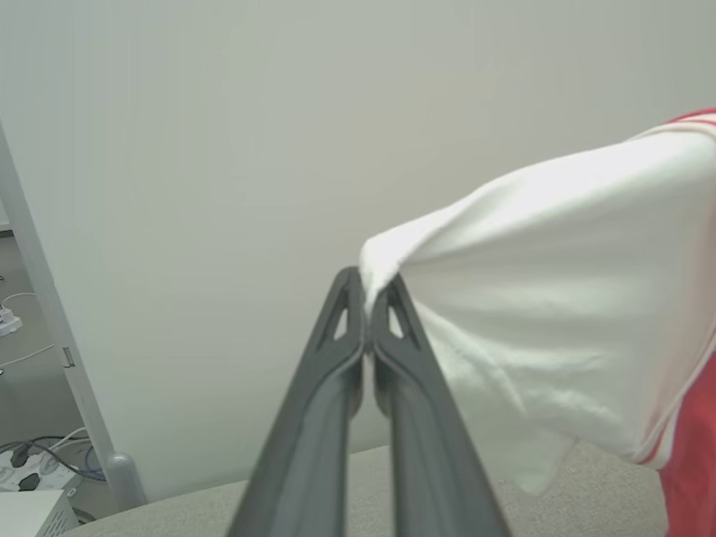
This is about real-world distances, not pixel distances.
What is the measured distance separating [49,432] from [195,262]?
34.59 inches

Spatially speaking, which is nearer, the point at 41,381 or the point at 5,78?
the point at 5,78

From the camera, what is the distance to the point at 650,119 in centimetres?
67.8

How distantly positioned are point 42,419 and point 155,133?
105.6 cm

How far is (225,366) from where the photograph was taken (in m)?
0.698

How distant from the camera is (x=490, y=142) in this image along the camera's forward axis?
2.093ft

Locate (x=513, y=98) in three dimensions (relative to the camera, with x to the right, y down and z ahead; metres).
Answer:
(0.214, -0.236, 0.620)

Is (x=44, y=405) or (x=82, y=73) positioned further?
(x=44, y=405)

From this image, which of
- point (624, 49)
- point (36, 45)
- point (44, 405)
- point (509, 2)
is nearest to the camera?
point (36, 45)

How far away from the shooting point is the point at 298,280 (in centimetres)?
66.2

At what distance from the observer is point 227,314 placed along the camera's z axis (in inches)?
26.11

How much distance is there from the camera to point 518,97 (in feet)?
2.041

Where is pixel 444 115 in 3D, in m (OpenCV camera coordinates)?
(0.117, -0.208, 0.608)

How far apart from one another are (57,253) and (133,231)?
0.338 ft

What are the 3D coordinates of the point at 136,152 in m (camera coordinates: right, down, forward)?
(-0.274, -0.144, 0.545)

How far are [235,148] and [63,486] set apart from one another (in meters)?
0.831

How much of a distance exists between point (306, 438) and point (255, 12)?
1.837 ft

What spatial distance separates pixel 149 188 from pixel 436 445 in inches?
23.17

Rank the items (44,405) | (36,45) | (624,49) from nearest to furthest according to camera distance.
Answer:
(36,45) → (624,49) → (44,405)

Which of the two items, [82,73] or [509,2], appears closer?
[82,73]

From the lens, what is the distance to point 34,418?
1.194 m

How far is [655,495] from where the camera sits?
469 mm

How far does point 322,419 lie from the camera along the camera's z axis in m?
0.069
